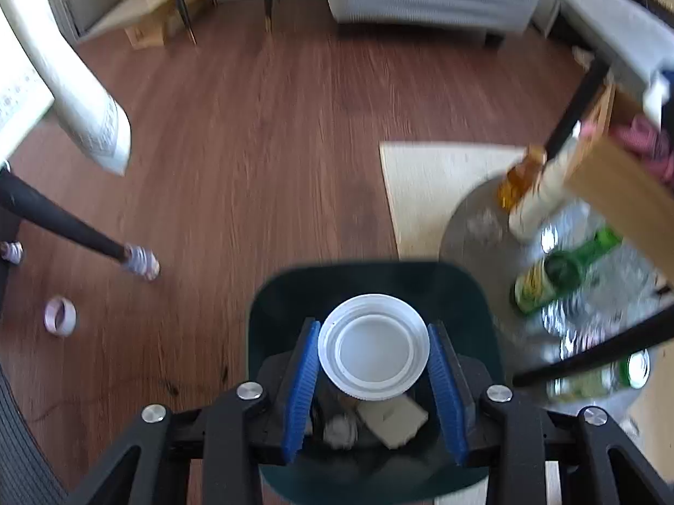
A curtain drawn across the picture starting from the right side would cover which first, the white lid or the green bottle located at (561, 267)?
=> the green bottle
Which sits closer to the frame's right border: the green bottle located at (561, 267) or the white lid?
=> the green bottle
